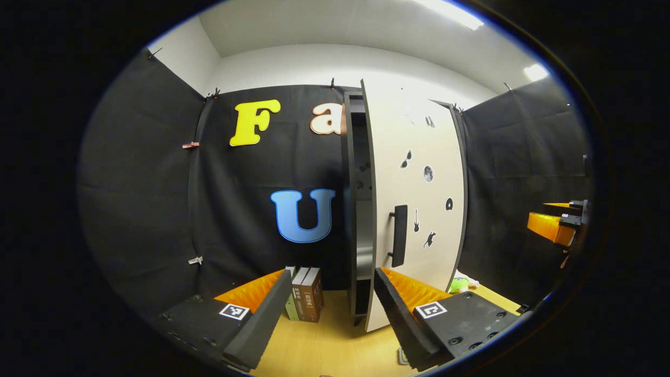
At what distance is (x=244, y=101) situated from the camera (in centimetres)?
81.5

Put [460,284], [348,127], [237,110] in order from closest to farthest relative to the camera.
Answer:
[348,127], [460,284], [237,110]

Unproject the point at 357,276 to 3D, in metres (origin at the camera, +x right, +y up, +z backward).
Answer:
(0.069, -0.300, -0.456)

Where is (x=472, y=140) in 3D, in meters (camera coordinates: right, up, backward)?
(1.087, 0.430, -0.994)

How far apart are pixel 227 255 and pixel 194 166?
1.853 feet

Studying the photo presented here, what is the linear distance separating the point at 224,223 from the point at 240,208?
13.0cm

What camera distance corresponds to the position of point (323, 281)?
836mm

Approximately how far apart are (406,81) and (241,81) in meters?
1.193

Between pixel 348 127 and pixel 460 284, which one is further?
pixel 460 284

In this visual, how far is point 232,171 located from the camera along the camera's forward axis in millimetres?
778

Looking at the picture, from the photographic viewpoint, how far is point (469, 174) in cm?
98.1

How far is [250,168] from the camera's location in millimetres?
801

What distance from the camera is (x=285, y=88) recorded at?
86.9 centimetres

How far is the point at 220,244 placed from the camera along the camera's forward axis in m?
0.714

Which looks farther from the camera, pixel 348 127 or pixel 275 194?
pixel 275 194

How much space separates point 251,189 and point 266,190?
0.080 meters

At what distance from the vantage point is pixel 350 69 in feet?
3.075
